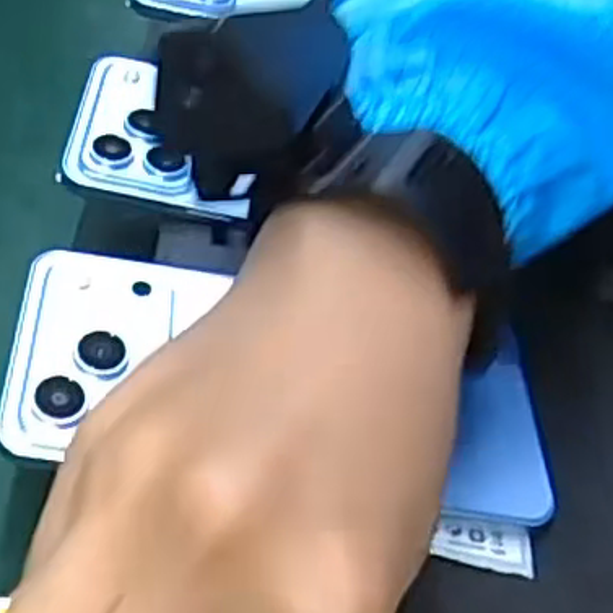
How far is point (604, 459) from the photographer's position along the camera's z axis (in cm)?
31.9

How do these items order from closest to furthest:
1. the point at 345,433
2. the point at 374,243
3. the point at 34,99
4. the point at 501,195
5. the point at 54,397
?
the point at 345,433, the point at 374,243, the point at 501,195, the point at 54,397, the point at 34,99

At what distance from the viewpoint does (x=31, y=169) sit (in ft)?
1.376

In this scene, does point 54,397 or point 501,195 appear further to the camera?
point 54,397

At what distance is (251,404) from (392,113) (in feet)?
0.318

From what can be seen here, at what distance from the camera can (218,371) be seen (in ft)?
0.649

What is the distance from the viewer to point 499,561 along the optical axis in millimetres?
305

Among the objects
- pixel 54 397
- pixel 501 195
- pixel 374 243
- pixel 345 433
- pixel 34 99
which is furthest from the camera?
pixel 34 99

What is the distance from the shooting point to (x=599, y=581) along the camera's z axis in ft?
0.986

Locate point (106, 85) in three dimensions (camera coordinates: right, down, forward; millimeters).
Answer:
(-80, -88, 377)

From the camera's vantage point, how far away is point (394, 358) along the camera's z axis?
8.03 inches

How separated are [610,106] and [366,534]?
0.492ft

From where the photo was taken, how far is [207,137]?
0.213 m

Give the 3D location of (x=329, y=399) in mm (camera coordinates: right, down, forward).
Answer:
(4, 17, 189)

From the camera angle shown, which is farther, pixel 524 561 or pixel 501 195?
pixel 524 561

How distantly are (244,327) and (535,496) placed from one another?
133 millimetres

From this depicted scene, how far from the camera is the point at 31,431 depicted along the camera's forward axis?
0.901 ft

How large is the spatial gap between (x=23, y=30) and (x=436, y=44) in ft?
0.991

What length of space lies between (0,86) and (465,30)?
0.273 m

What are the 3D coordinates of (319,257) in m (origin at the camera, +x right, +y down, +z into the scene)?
(0.003, -0.011, 0.216)

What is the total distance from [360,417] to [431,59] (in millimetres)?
110

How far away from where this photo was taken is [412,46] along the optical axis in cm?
25.4
